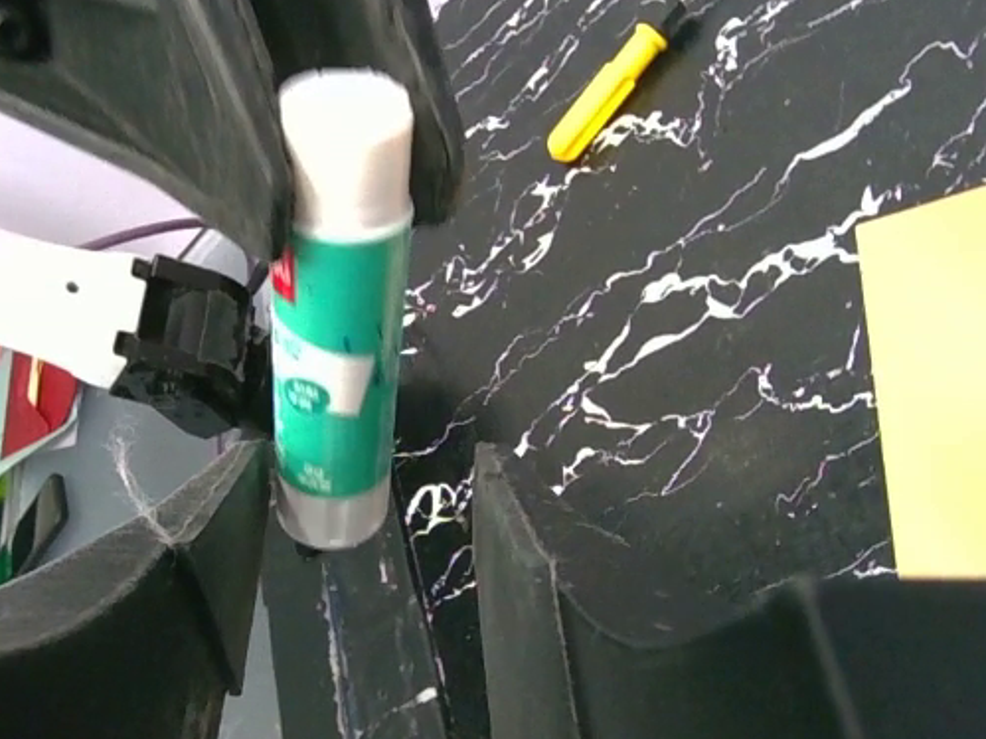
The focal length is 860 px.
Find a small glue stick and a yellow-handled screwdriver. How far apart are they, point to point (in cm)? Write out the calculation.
Small glue stick: at (348, 113), depth ≈ 10.2 cm
Yellow-handled screwdriver: at (609, 87), depth ≈ 45.8 cm
Offset in the image plane ≈ 16.2 cm
Depth offset = 45.8 - 10.2 = 35.6 cm
Total distance = sqrt(offset in the image plane^2 + depth offset^2) = sqrt(16.2^2 + 35.6^2) = 39.1 cm
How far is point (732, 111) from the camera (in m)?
0.41
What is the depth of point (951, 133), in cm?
32.7
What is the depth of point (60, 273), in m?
0.45
